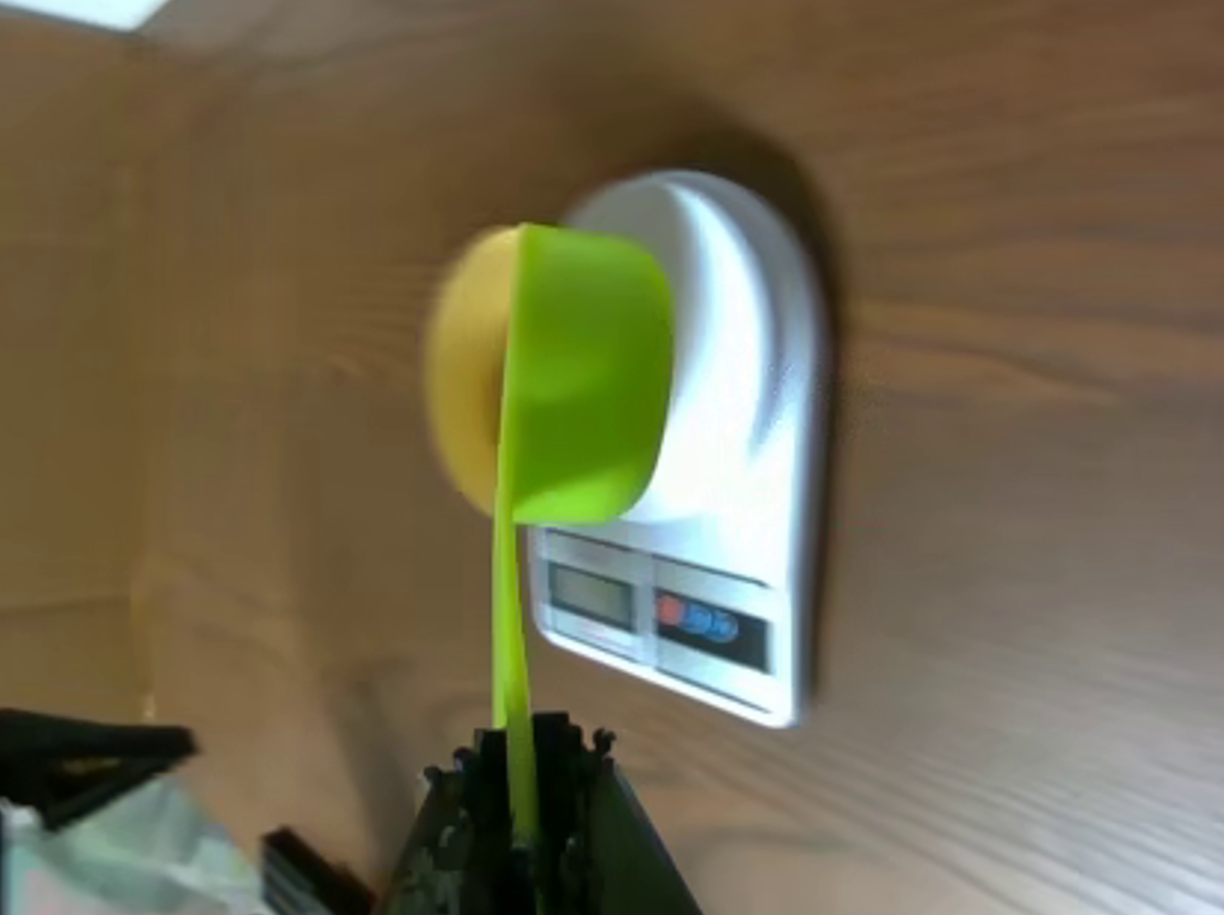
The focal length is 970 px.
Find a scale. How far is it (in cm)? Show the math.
Location: (671, 590)
Edge pixels: (666, 686), (693, 174)
Apparent size = sqrt((693 - 666)^2 + (686 - 174)^2) = 513 px
Real size: about 21.8 cm
Depth = focal length * real size / apparent size = 970 * 21.8 / 513 = 41.2 cm
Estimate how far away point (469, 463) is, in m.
0.426
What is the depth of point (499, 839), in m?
0.083
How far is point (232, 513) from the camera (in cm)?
85.2
